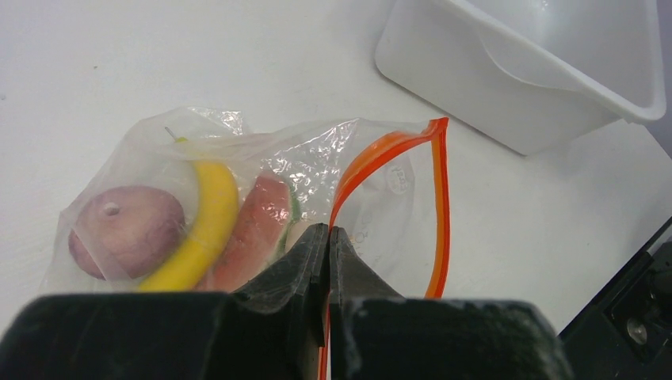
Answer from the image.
Which one's further back, pixel x=427, y=15 or pixel x=40, y=192? pixel x=427, y=15
Is pixel x=86, y=279 less than 400 millimeters out from the lens? Return a boolean. True
Depth to pixel x=655, y=252, please. [mm] No need to be exact. 477
Please report the distance between the lens and pixel x=368, y=287. [mm] No need to be exact. 82
Could you estimate how far pixel x=589, y=185 is from the camera, in mm? No need to be exact. 488
Quick check: how far is pixel x=655, y=252 from pixel x=589, y=185, in mm? No need to be exact. 128
